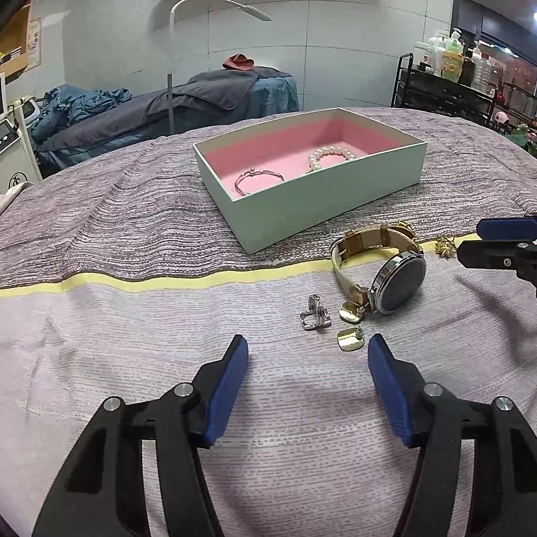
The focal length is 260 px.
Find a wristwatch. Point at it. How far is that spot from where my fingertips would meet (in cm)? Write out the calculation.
Where the fingertips would meet: at (306, 339), depth ≈ 13.1 cm
Wristwatch: at (399, 278), depth ≈ 13.4 cm
Forward = object depth - fingertip depth = 13.4 - 13.1 = 0.3 cm
Right of the fingertips ≈ 5.1 cm
Down from the fingertips ≈ -3.1 cm
Straight-line distance = √(forward² + right² + down²) = √(0.3² + 5.1² + (-3.1)²) = 6.0 cm
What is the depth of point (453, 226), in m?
0.203
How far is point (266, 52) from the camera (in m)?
1.026
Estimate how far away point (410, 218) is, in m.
0.211
